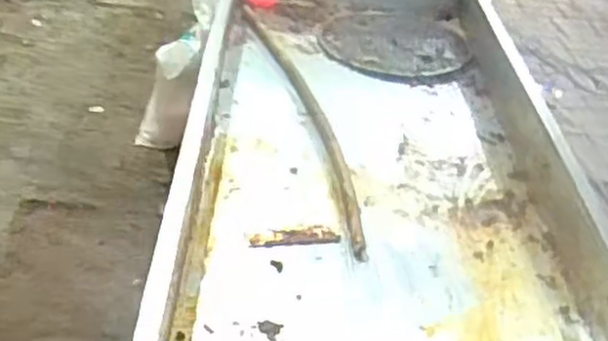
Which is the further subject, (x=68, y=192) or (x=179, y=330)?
(x=68, y=192)

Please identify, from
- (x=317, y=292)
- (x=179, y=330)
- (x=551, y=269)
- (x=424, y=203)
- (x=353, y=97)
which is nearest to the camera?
(x=179, y=330)

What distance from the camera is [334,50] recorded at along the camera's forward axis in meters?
2.303

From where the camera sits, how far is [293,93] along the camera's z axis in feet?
6.684

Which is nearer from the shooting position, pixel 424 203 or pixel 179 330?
pixel 179 330

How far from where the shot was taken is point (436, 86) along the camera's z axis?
7.196 ft

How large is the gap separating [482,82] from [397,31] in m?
0.364

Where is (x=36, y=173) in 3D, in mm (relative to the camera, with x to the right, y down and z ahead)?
(-978, 12, 2735)

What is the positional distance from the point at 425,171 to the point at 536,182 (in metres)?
0.251

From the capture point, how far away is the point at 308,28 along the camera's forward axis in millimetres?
2399

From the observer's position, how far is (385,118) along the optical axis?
202.9 centimetres

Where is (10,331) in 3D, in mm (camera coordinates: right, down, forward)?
(-827, 454, 2081)

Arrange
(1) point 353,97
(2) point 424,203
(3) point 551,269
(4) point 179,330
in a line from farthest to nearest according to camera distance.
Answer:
(1) point 353,97, (2) point 424,203, (3) point 551,269, (4) point 179,330

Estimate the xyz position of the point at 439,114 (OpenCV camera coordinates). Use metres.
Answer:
(0.366, -0.151, 2.052)

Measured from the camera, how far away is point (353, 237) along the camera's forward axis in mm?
1516

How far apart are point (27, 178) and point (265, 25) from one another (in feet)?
3.486

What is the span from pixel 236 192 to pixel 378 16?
1.182 metres

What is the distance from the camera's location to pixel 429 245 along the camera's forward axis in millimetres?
1547

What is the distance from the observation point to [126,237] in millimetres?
2407

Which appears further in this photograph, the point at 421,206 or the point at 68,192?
the point at 68,192

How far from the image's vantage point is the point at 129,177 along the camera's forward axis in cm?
273.9

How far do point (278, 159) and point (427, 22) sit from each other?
3.367 feet

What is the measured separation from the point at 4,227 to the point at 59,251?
226 millimetres
